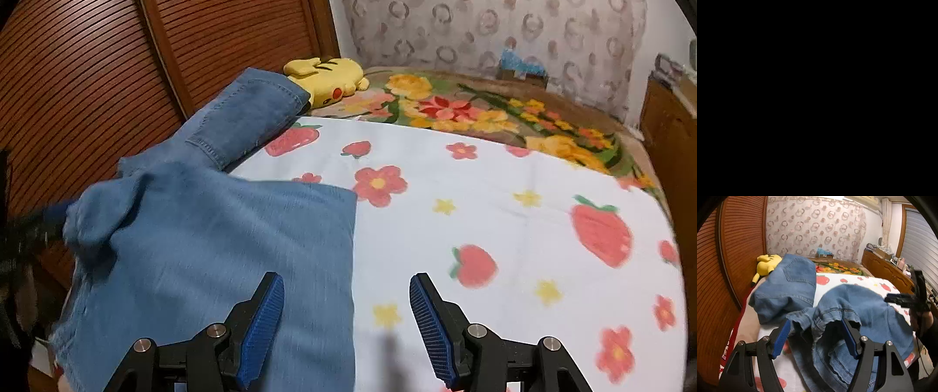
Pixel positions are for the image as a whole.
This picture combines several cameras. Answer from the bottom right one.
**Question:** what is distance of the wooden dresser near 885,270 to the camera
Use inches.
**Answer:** 53.9 in.

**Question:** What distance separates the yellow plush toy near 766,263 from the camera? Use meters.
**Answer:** 0.756 m.

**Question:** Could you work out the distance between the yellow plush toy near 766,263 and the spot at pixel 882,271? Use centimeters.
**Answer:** 192.0 cm.

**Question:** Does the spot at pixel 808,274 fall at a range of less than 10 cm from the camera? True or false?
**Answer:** False.

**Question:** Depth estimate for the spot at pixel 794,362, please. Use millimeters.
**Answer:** 145 mm.

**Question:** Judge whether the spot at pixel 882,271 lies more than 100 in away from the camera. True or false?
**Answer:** False.

